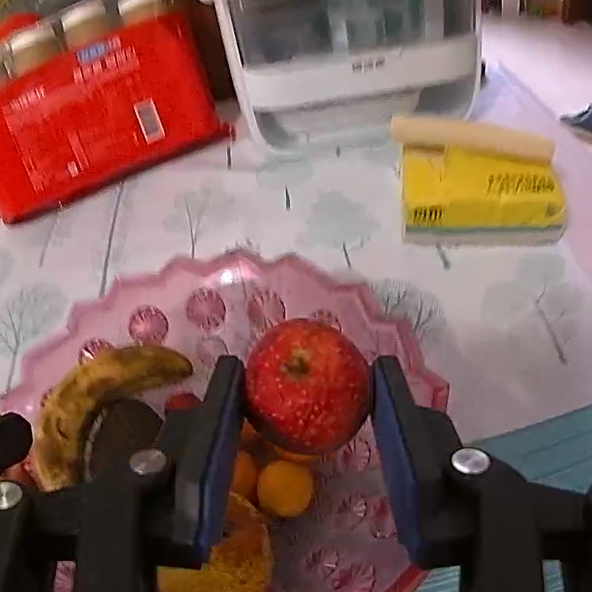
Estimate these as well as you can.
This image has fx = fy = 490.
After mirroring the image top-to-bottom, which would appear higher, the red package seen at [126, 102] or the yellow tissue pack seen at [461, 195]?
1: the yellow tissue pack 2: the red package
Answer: 1
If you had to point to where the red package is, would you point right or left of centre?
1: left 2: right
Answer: 1
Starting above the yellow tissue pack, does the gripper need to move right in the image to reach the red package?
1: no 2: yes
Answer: 1
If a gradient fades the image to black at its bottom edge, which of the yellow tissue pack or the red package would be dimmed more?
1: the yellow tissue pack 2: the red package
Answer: 1
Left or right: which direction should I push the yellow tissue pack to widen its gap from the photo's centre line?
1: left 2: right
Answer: 2
